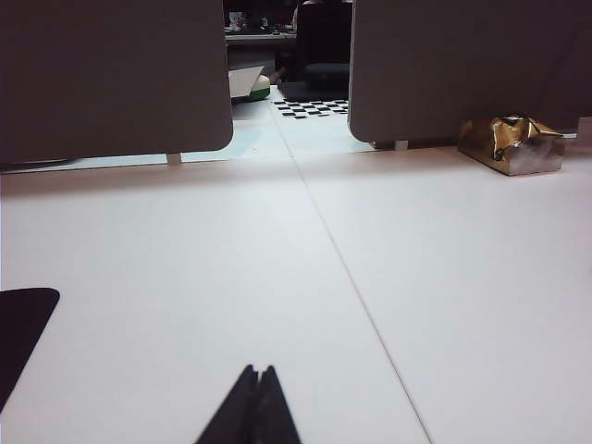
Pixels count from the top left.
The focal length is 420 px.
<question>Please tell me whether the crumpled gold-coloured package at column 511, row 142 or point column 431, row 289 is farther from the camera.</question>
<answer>The crumpled gold-coloured package at column 511, row 142 lies farther out.</answer>
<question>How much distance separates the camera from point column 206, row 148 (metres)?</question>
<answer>Around 0.699 m.</answer>
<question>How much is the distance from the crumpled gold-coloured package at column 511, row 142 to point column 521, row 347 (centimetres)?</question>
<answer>Around 43.8 cm.</answer>
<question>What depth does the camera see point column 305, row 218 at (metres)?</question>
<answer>It's 0.530 m away.</answer>
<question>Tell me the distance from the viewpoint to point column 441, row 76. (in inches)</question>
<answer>The camera is 28.1 in from point column 441, row 76.</answer>
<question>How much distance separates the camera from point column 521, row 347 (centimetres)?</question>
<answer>Roughly 33.1 cm from the viewpoint.</answer>
